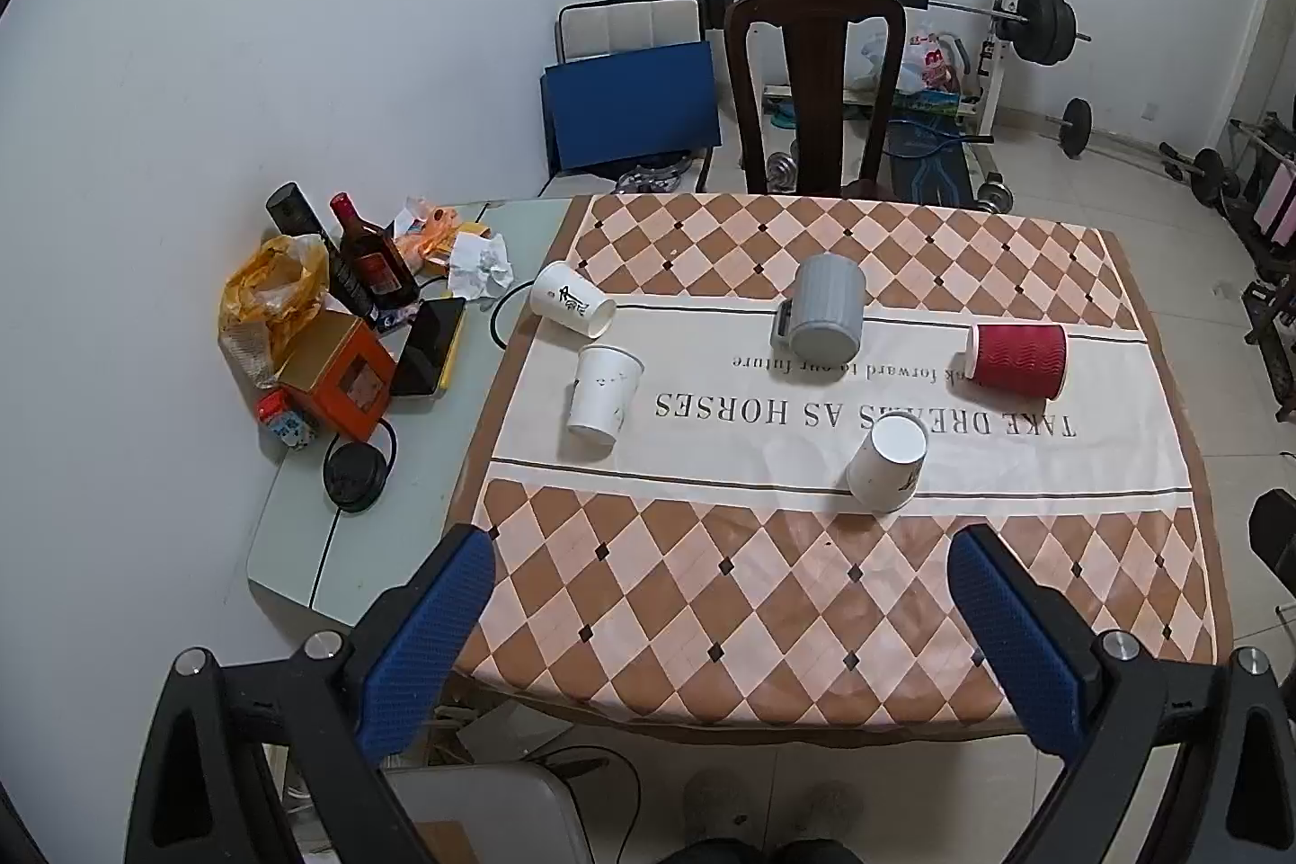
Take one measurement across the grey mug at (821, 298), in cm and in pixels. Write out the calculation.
Actual size ~ 11.5 cm
Endpoints: (812, 368), (827, 253)
Apparent size = sqrt((827 - 812)**2 + (368 - 253)**2) = 116 px
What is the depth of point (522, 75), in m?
1.01
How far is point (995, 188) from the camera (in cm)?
164.1
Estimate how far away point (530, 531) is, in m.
0.44
